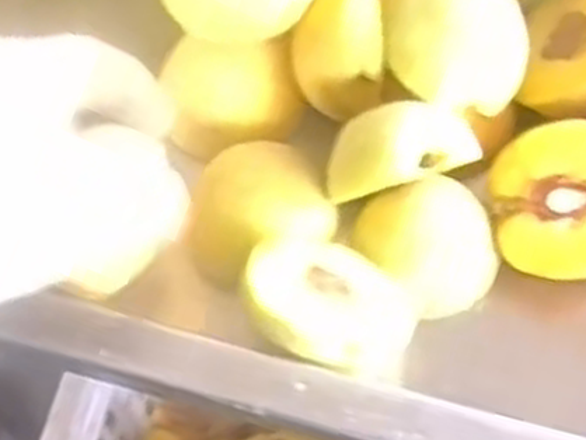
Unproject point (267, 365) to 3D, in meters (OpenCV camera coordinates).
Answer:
(-0.009, 0.052, 0.388)

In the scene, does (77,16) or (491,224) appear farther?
(77,16)

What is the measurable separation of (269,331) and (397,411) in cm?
5.3

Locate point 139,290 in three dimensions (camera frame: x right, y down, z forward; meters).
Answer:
(-0.069, 0.032, 0.494)

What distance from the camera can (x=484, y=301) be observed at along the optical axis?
461 mm

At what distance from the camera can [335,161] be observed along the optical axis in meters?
0.44

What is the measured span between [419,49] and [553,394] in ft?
0.48

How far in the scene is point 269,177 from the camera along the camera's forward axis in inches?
17.67

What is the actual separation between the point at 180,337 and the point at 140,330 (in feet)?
0.05

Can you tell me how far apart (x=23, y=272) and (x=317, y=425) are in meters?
0.11

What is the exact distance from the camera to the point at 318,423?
14.84 inches

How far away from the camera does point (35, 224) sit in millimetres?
358

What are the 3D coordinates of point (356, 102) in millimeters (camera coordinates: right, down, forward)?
(26, -48, 455)

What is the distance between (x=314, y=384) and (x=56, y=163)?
0.12 meters

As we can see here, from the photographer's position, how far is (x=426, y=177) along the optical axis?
1.443ft

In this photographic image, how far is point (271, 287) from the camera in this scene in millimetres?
402

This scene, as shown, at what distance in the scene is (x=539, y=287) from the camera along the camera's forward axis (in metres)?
0.47

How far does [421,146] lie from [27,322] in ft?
0.53

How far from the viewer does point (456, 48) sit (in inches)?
16.93
